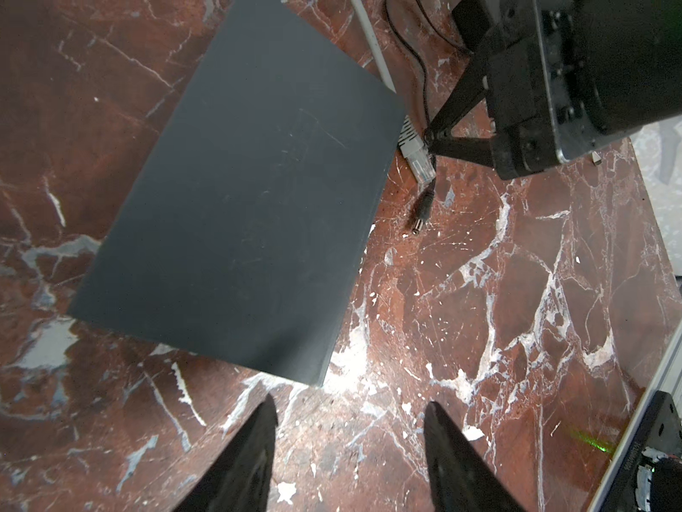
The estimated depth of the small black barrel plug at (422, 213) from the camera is 0.20 meters.
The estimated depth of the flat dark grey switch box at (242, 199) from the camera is 0.13 meters.
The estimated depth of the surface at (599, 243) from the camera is 0.30 meters.
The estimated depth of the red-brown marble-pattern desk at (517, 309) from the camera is 0.24 meters.
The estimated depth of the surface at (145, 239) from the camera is 0.11 meters.
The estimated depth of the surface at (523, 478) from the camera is 0.23 meters.
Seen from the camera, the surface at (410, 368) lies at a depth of 0.19 meters.
